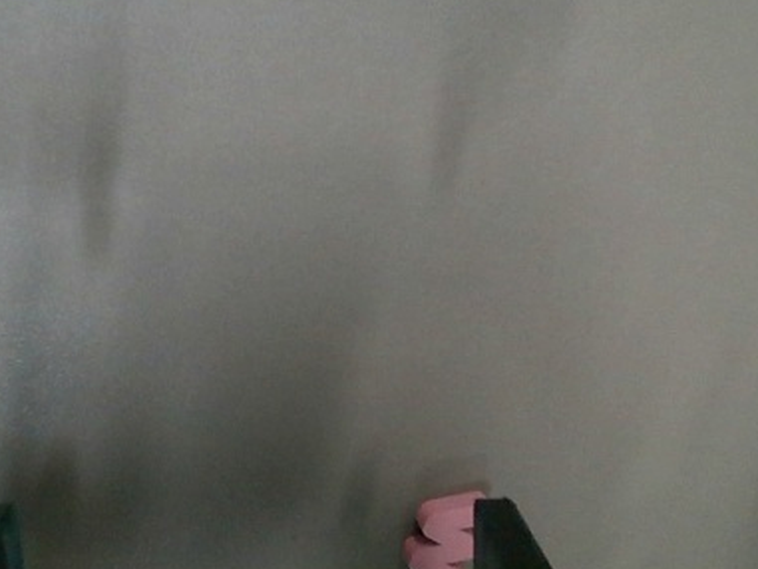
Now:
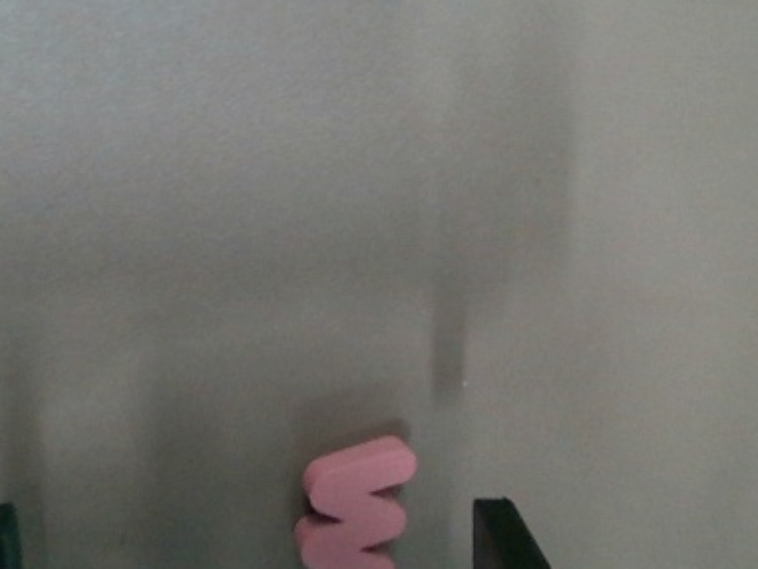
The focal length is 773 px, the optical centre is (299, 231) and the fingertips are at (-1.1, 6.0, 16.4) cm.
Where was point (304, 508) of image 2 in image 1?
[414, 532]
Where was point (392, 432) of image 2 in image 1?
[479, 486]
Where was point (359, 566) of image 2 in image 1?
out of view
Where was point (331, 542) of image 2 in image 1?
[429, 557]
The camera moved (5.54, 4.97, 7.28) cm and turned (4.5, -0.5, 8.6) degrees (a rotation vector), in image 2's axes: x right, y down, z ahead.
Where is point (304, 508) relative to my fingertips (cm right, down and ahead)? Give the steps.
Match in image 1: (414, 532)
Lens distortion: small
Without the rotation = (414, 532) rotated by (-4.5, 0.5, -8.6) degrees = (475, 582)
Shift in x = 475 - 304 = 171 px
Pixels from centre = 475 - 299 = 176 px
Depth = (focal length * move right - pixels from centre * move ahead) / shift = (773 * 5.54 - 176 * 7.28) / 171 = (4282.42 - 1281.28) / 171 = 3001.14 / 171 = 17.6 cm
Right of the camera = (x - centre x) * depth / focal length = (304 - 299) * 17.6 / 773 = 0.1 cm
Down from the camera = (y - centre y) * depth / focal length = (508 - 231) * 17.6 / 773 = 6.3 cm
Offset = (right, down, depth) - fingertips = (0.1, 6.3, 17.6) - (-1.1, 6.0, 16.4) = (1.2, 0.3, 1.2) cm
Would the fingertips close on that exact spot? maybe
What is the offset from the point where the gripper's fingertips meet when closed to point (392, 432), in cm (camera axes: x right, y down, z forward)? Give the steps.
Match in image 1: (479, 486)
Lens distortion: small
Without the rotation = (479, 486) rotated by (-4.5, 0.5, -8.6) degrees = (533, 524)
Shift in x = 533 - 392 = 141 px
Pixels from centre = 533 - 299 = 234 px
Depth = (focal length * move right - pixels from centre * move ahead) / shift = (773 * 5.54 - 234 * 7.28) / 141 = (4282.42 - 1703.52) / 141 = 2578.9 / 141 = 18.3 cm
Right of the camera = (x - centre x) * depth / focal length = (392 - 299) * 18.3 / 773 = 2.2 cm
Down from the camera = (y - centre y) * depth / focal length = (432 - 231) * 18.3 / 773 = 4.8 cm
Offset = (right, down, depth) - fingertips = (2.2, 4.8, 18.3) - (-1.1, 6.0, 16.4) = (3.3, -1.2, 1.9) cm
Would the fingertips close on that exact spot? no
